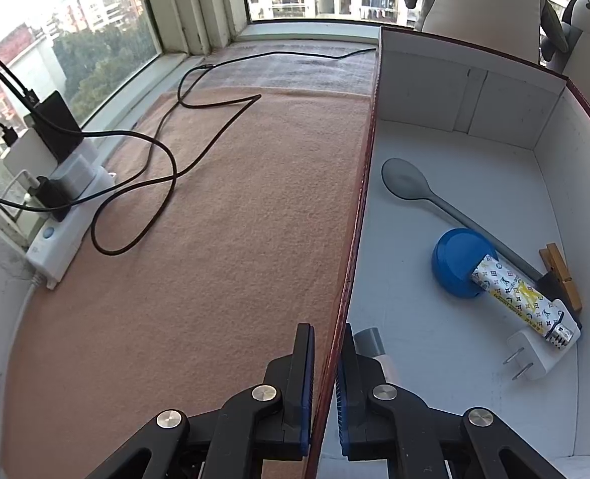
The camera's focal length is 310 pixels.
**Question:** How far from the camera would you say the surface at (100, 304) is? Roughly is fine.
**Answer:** 22 cm.

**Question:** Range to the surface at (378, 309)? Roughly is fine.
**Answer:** 19 cm.

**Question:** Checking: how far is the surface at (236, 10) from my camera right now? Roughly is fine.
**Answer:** 42 cm.

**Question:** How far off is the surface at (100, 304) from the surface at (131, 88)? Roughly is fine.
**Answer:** 32 cm.

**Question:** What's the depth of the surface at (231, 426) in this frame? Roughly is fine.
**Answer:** 6 cm.

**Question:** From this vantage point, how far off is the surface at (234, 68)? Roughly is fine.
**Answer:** 40 cm.

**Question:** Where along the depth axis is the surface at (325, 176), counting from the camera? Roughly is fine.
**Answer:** 26 cm.

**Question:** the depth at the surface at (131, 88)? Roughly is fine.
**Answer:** 37 cm.

